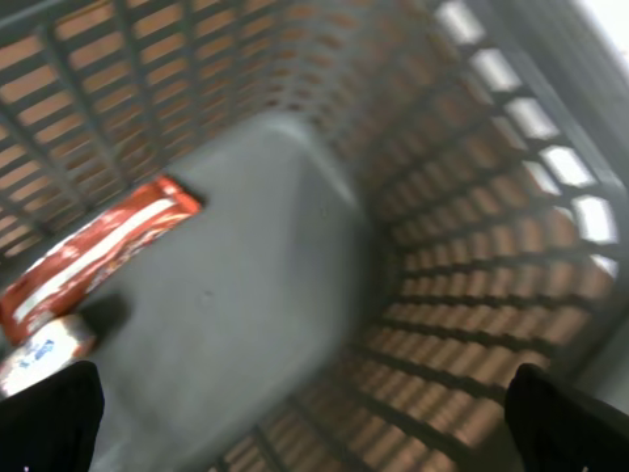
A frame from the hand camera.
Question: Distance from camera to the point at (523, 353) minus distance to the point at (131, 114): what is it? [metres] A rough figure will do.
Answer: About -0.04 m

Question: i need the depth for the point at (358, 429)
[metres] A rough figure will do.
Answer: About 0.27 m

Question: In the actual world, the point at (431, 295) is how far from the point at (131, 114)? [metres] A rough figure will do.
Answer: About 0.27 m

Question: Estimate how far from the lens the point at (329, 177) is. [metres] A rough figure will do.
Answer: About 0.43 m

